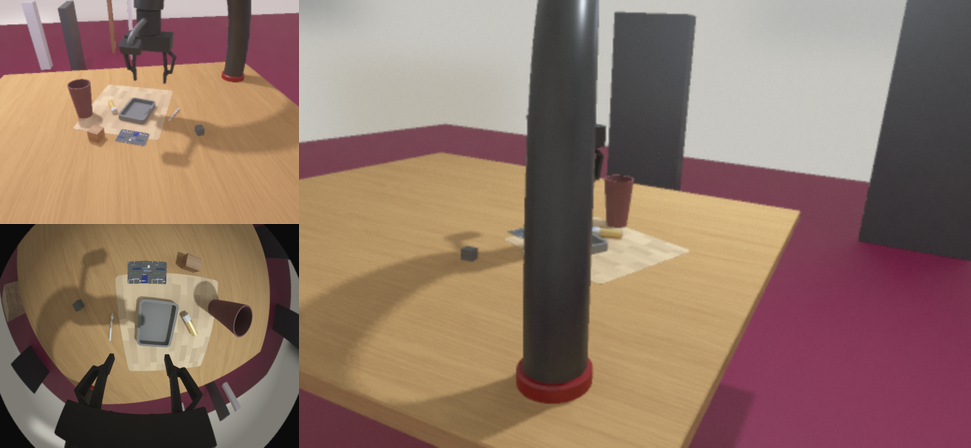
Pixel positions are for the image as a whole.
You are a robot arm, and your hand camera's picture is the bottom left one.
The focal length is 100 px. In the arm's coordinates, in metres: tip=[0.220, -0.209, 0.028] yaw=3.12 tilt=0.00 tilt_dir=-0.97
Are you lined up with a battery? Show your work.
Battery: at (190, 324)
Spot straight below the gripper: (141, 331)
Offset right in the picture ≈ 0.117 m
Offset up in the picture ≈ 0.028 m
Picture right, in the arm's axes = (cos(yaw), sin(yaw)) = (cos(3.12), sin(3.12)) = (-1.000, 0.022)
Picture up, in the arm's axes = (-sin(yaw), cos(yaw)) = (-0.022, -1.000)
Move = offset right × picture right + offset up × picture up = 0.117 × (-1.000, 0.022) + 0.028 × (-0.022, -1.000) = (-0.118, -0.025) m
Target = tip + move = (0.220, -0.209) + (-0.118, -0.025) = (0.102, -0.234) m
Distance to move = √((-0.118)² + (-0.025)²) = 0.121 m
Lined up (within 0.02 m)? 0.121 ≥ 0.02, so no
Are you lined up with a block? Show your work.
Block: at (78, 305)
Spot straight below the gripper: (141, 331)
Offset right in the picture ≈ -0.157 m
Offset up in the picture ≈ 0.081 m
Picture right, in the arm's axes = (cos(yaw), sin(yaw)) = (cos(3.12), sin(3.12)) = (-1.000, 0.022)
Picture up, in the arm's axes = (-sin(yaw), cos(yaw)) = (-0.022, -1.000)
Move = offset right × picture right + offset up × picture up = -0.157 × (-1.000, 0.022) + 0.081 × (-0.022, -1.000) = (0.155, -0.084) m
Target = tip + move = (0.220, -0.209) + (0.155, -0.084) = (0.375, -0.293) m
Distance to move = √(0.155² + (-0.084)²) = 0.176 m
Lined up (within 0.02 m)? 0.176 ≥ 0.02, so no
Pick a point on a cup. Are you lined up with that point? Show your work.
Cup: at (229, 315)
Spot straight below the gripper: (141, 331)
Offset right in the picture ≈ 0.165 m
Offset up in the picture ≈ 0.077 m
Picture right, in the arm's axes = (cos(yaw), sin(yaw)) = (cos(3.12), sin(3.12)) = (-1.000, 0.022)
Picture up, in the arm's axes = (-sin(yaw), cos(yaw)) = (-0.022, -1.000)
Move = offset right × picture right + offset up × picture up = 0.165 × (-1.000, 0.022) + 0.077 × (-0.022, -1.000) = (-0.167, -0.073) m
Target = tip + move = (0.220, -0.209) + (-0.167, -0.073) = (0.053, -0.282) m
Distance to move = √((-0.167)² + (-0.073)²) = 0.182 m
Lined up (within 0.02 m)? 0.182 ≥ 0.02, so no
